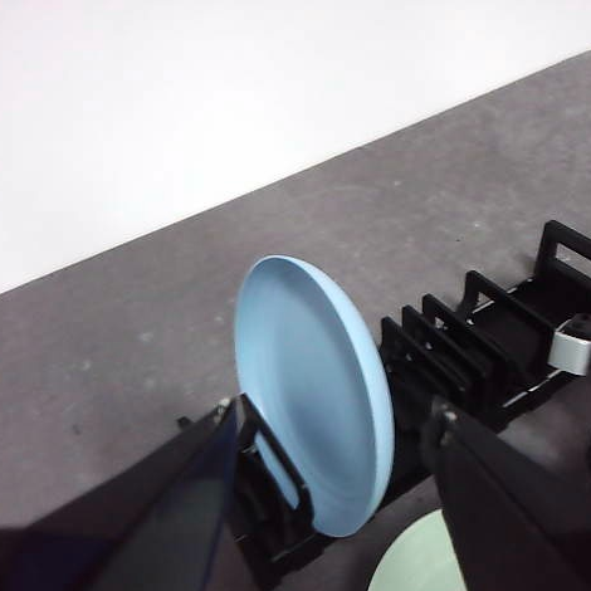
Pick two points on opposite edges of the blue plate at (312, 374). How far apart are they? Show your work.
Actual size ≈ 19.4 cm
Opposite edges: (255, 265), (379, 501)
Size in pixels = √((379 - 255)² + (501 - 265)²) = 267 px
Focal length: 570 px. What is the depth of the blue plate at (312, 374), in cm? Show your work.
Distance from the camera = focal length · actual size / size in pixels = 570 · 19.4 / 267 = 41.4 cm
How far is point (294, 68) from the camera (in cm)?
79.1
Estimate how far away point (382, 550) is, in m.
0.43
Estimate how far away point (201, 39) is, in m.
0.71
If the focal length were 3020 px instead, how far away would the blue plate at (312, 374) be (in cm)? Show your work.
Distance from the camera = focal length · actual size / size in pixels = 3020 · 19.4 / 267 = 219.4 cm
